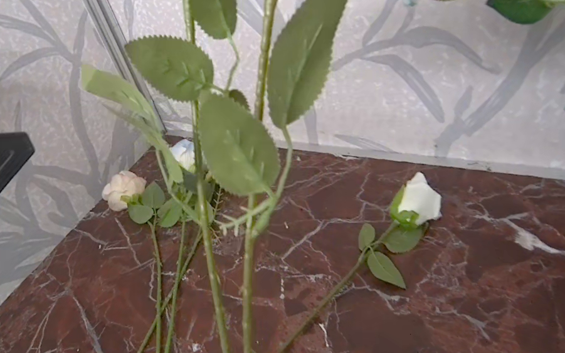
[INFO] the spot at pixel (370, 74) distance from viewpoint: 65.6 centimetres
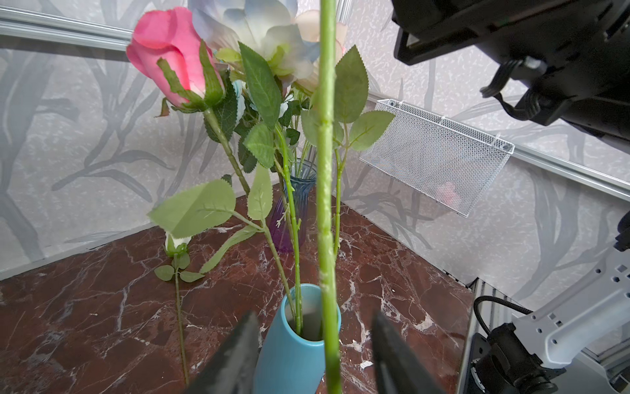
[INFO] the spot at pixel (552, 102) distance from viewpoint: 15.7 centimetres
